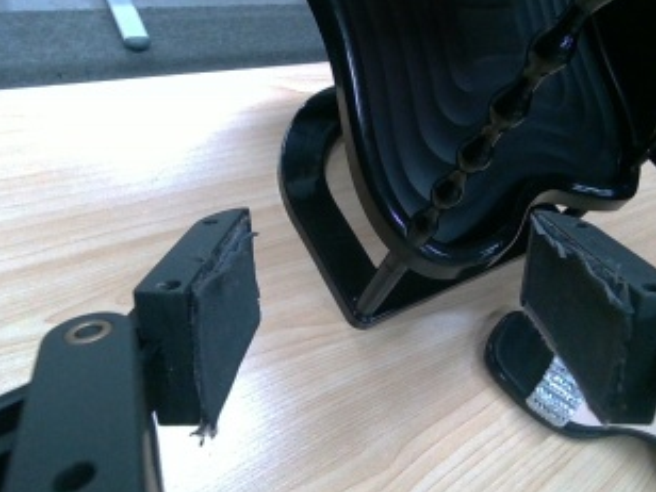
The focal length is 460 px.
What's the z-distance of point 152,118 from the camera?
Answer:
Roughly 40.4 cm.
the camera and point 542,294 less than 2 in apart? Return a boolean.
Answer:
false
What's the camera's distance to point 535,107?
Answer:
I'd estimate 35.0 cm.
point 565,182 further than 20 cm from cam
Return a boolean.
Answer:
true
